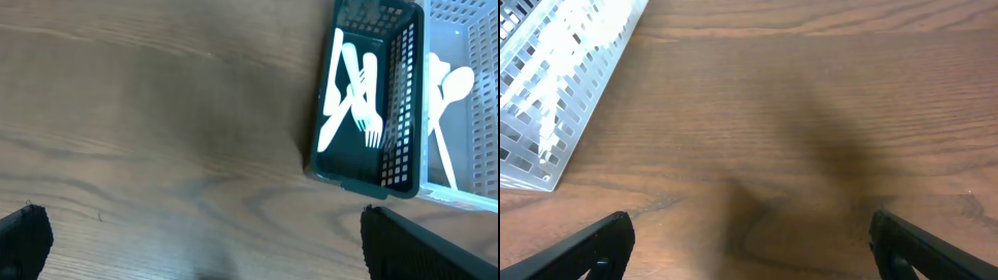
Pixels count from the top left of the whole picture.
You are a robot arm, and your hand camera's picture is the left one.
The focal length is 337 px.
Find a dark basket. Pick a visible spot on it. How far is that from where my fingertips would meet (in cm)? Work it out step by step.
Where the fingertips would meet: pixel (198, 224), depth: about 9.5 cm
Dark basket: pixel (401, 115), depth: about 45.9 cm
Ahead = object depth - fingertip depth = 45.9 - 9.5 = 36.4 cm
Right of the fingertips: about 27.5 cm
Down from the fingertips: about -1.9 cm
Straight-line distance = sqrt(ahead^2 + right^2 + down^2) = sqrt(36.4^2 + 27.5^2 + (-1.9)^2) = 45.7 cm
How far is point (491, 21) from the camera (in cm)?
50.8
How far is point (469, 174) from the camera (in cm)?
47.8
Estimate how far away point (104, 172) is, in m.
0.488
